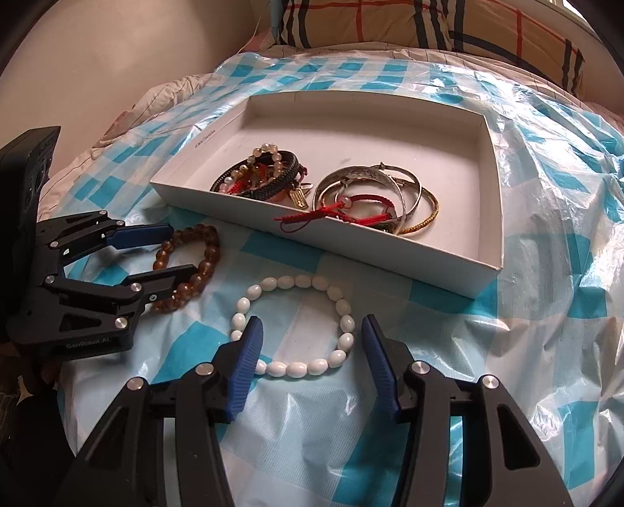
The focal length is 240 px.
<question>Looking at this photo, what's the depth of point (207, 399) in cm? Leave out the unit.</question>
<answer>6.1</answer>
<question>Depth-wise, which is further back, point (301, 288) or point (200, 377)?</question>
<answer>point (301, 288)</answer>
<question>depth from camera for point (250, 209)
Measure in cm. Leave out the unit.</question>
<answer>15.1</answer>
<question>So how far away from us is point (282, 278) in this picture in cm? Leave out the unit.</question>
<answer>14.1</answer>
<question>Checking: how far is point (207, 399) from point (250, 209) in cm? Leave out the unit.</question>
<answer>11.6</answer>
